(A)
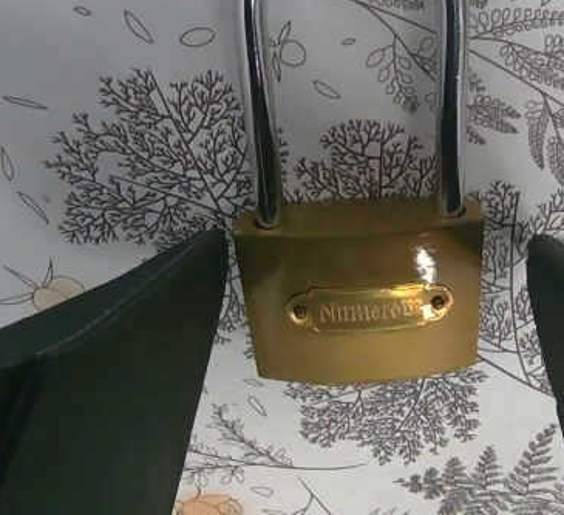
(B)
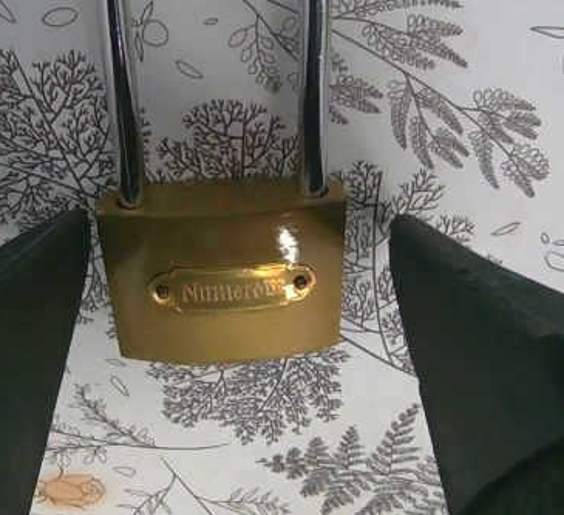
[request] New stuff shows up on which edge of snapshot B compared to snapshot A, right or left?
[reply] right
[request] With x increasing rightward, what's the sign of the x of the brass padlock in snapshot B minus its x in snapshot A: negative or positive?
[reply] negative
